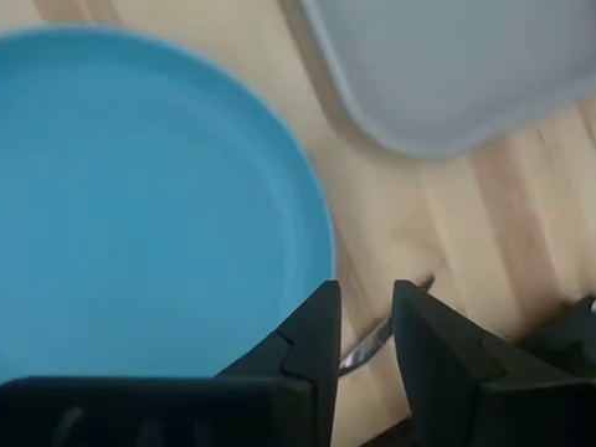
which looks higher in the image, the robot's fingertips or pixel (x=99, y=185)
pixel (x=99, y=185)

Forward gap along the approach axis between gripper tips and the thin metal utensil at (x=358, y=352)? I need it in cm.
14.9

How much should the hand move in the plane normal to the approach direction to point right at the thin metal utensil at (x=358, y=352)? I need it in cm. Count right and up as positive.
1.1, -13.5

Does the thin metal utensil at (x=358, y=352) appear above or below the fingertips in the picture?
below

